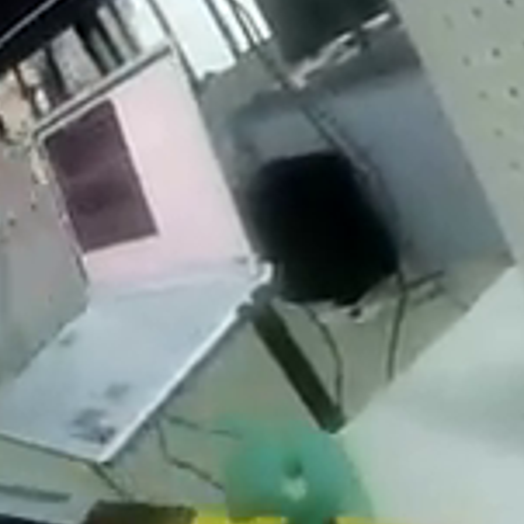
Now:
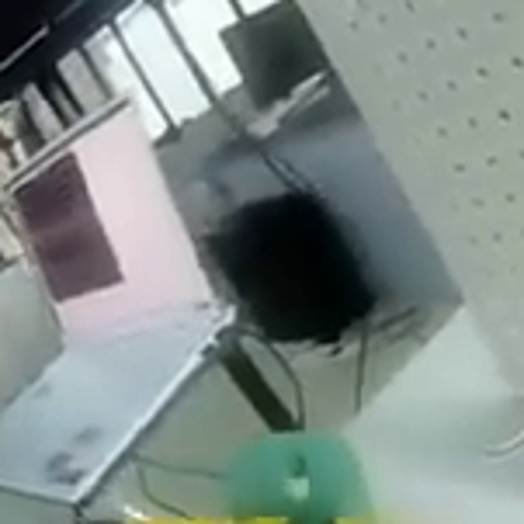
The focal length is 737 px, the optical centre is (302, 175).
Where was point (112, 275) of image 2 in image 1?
[145, 228]
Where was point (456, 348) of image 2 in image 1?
[502, 316]
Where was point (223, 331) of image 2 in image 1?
[259, 289]
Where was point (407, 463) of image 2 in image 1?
[447, 432]
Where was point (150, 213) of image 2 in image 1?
[189, 164]
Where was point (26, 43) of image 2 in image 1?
out of view
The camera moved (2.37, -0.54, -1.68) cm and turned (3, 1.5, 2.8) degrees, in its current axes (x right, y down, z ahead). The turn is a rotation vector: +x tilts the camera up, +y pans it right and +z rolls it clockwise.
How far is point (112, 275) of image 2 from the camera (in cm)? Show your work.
Match in image 1: (145, 228)
Lens distortion: too large to triangulate
Estimated depth ≈ 81.4 cm
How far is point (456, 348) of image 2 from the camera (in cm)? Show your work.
Match in image 1: (502, 316)
Lens distortion: too large to triangulate
Estimated depth ≈ 66.5 cm
